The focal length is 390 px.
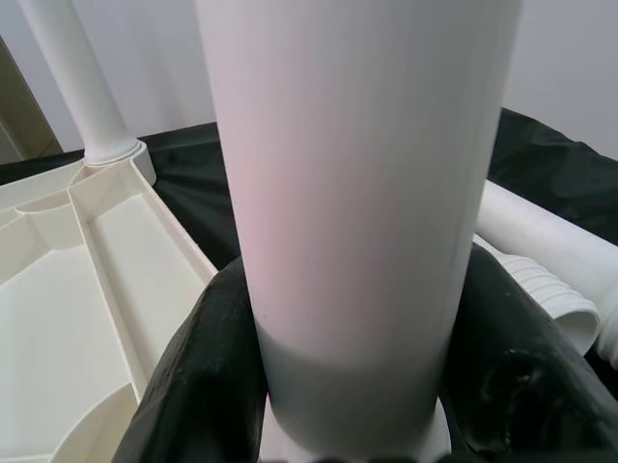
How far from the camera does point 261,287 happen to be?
0.193 feet

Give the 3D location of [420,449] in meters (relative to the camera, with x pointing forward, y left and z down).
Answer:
(0.072, -0.021, 0.042)

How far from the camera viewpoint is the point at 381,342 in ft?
0.18

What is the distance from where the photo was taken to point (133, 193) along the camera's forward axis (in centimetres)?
37.8

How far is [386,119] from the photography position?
0.05 metres

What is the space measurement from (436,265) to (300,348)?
2.4 centimetres

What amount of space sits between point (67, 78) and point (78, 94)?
15 mm

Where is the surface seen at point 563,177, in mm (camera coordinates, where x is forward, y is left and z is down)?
(301, -199, -39)

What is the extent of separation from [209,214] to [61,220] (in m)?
0.12

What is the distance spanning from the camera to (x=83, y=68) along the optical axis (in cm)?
33.8

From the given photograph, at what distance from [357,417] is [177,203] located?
0.33m

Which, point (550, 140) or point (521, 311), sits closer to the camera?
point (521, 311)

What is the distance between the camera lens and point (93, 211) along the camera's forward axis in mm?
357

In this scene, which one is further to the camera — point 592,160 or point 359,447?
point 592,160

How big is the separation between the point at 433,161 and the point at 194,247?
20.8cm

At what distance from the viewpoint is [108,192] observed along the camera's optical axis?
363mm

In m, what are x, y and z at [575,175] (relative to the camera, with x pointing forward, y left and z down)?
(0.300, -0.208, -0.041)

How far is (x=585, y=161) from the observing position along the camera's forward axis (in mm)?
310

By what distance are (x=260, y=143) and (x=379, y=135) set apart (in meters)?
0.02

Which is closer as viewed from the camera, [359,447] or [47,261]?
[359,447]

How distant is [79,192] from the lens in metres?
0.34
